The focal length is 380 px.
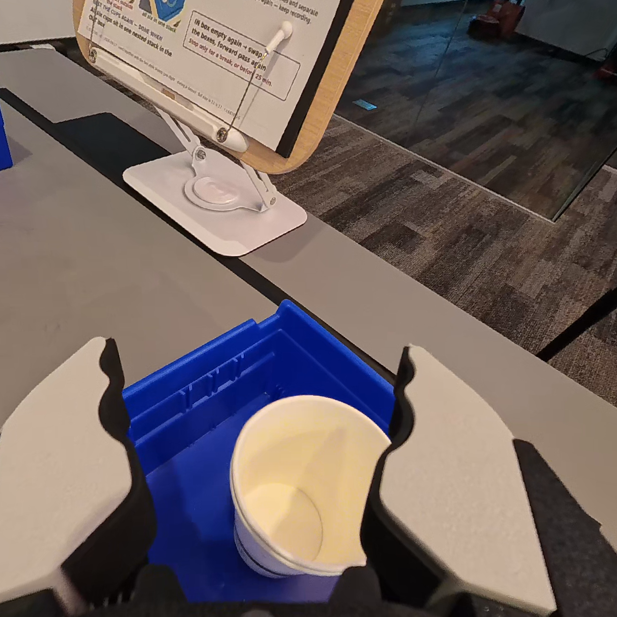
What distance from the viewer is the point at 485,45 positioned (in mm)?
5655

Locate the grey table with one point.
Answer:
(0,282)

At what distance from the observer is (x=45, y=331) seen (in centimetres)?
32.9

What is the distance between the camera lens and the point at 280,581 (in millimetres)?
237

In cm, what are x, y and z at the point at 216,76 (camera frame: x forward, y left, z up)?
(37.3, 8.8, 20.0)

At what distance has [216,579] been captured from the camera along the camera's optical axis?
0.745 ft

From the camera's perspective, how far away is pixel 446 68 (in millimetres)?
4554

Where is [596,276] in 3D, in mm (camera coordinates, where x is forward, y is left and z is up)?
(2211, -1420, 120)

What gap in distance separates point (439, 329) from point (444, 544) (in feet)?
1.41

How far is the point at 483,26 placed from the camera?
5962 millimetres

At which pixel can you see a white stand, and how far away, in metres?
(214,214), 0.517 metres

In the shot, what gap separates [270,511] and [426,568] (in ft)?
0.59

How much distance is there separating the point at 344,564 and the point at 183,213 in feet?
1.46

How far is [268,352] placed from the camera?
306 mm

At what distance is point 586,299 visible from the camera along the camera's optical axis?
2029 mm

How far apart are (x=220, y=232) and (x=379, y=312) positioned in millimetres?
219
